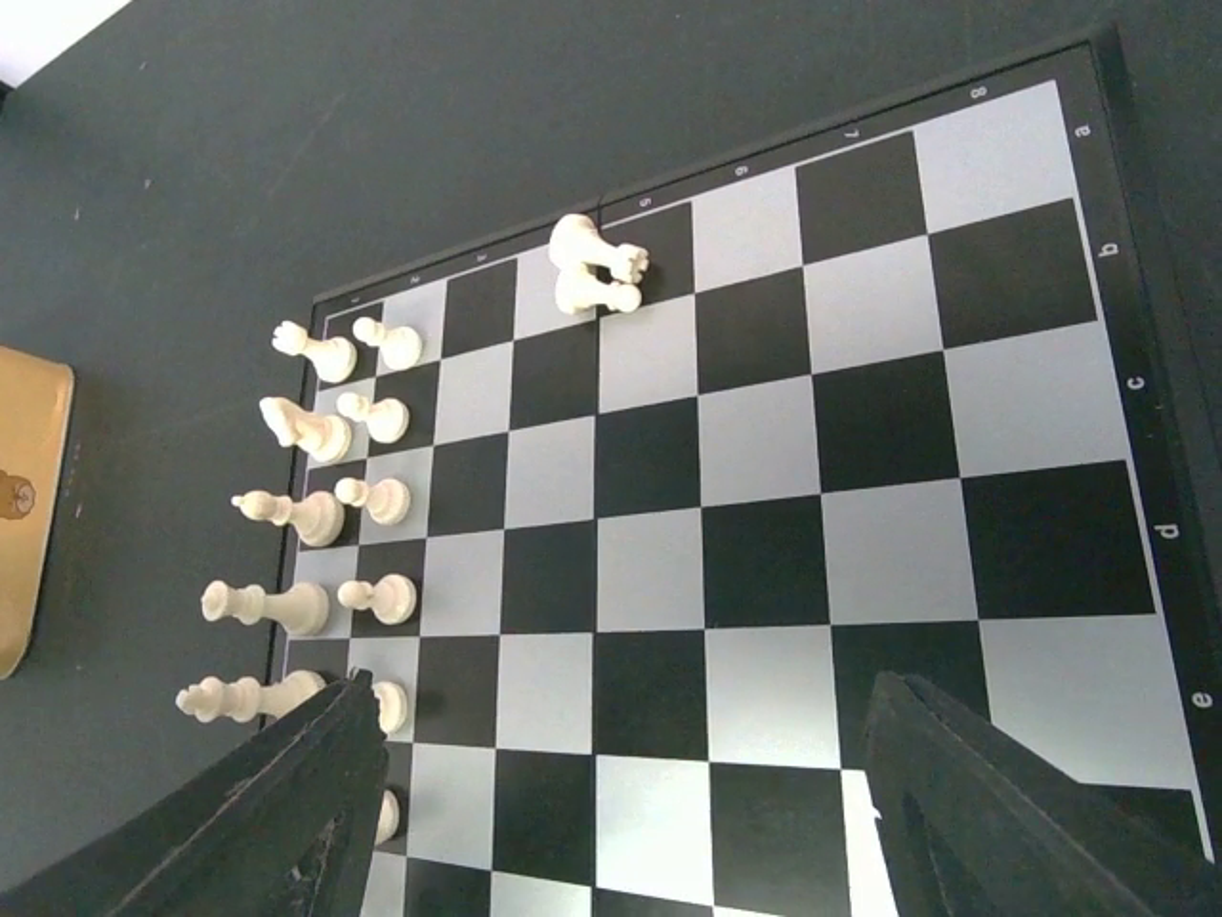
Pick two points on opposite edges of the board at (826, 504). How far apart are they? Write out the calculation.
Real span ≈ 20.1 cm
Edge pixels: (416, 580), (1176, 441)
Span in pixels = √((1176 − 416)² + (580 − 441)²) = 773 px
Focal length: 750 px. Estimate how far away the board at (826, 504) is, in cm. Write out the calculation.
Distance = focal length × real span / span in pixels = 750 × 20.1 / 773 = 19.5 cm
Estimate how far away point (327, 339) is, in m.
0.295
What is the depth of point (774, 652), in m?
0.178
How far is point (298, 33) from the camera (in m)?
0.404
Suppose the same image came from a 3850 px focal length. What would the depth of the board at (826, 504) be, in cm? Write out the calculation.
Distance = focal length × real span / span in pixels = 3850 × 20.1 / 773 = 100.1 cm
